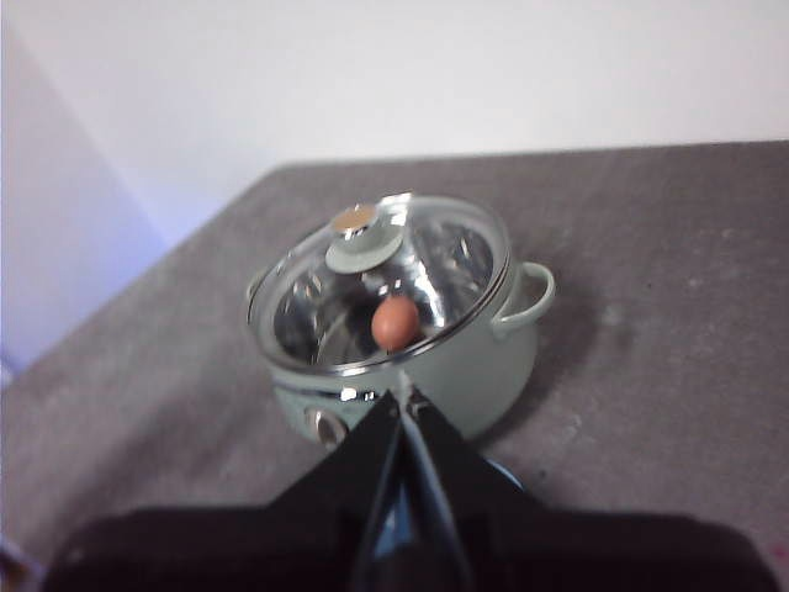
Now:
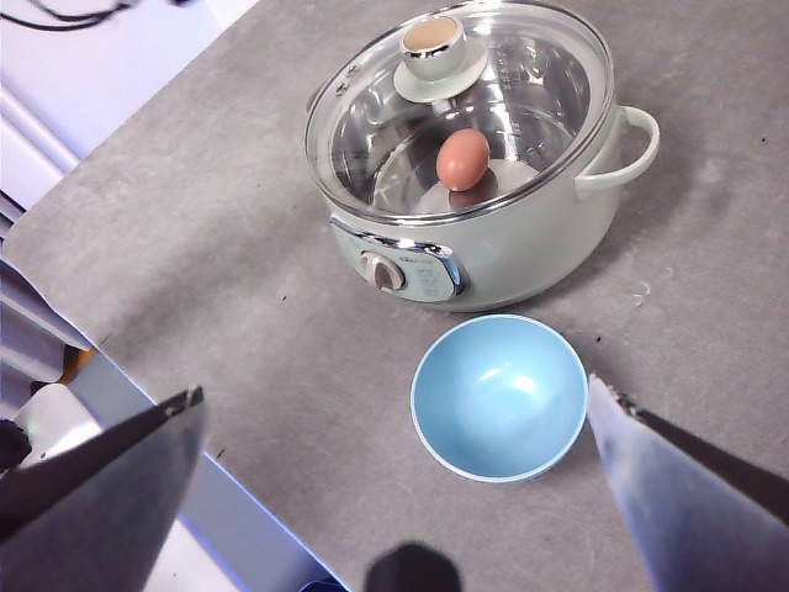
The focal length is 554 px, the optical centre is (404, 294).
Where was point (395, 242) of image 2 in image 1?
[336, 394]
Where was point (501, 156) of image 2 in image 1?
[430, 321]
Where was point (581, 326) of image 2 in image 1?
[524, 463]
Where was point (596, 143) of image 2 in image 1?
[503, 291]
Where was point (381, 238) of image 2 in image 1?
[323, 391]
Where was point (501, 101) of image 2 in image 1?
[424, 276]
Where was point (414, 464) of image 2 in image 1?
out of view
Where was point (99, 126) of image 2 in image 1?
[43, 345]
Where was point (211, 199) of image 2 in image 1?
[155, 390]
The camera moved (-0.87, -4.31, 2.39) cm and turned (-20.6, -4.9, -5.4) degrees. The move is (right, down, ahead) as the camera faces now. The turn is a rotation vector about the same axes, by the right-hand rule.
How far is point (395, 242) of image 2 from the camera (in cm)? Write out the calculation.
Same point in image 1: (336, 394)
Lens distortion: small
Without the rotation = (336, 394) rotated by (20.6, 4.9, 5.4) degrees = (384, 188)
Shift in y = 188 - 242 = -54 px
Pixels from centre = 188 - 294 = -106 px
Depth = (focal length * move down - pixels from centre * move ahead) / shift = (554 * (-4.31) - (-106) * 2.39) / (-54) = (-2387.74 - (-253.34)) / (-54) = -2134.4 / (-54) = 39.5 cm
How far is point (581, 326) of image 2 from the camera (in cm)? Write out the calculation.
Same point in image 1: (524, 463)
Lens distortion: small
Without the rotation = (524, 463) rotated by (20.6, 4.9, 5.4) degrees = (561, 273)
Shift in y = 273 - 326 = -53 px
Pixels from centre = 273 - 294 = -21 px
Depth = (focal length * move down - pixels from centre * move ahead) / shift = (554 * (-4.31) - (-21) * 2.39) / (-53) = (-2387.74 - (-50.19)) / (-53) = -2337.55 / (-53) = 44.1 cm
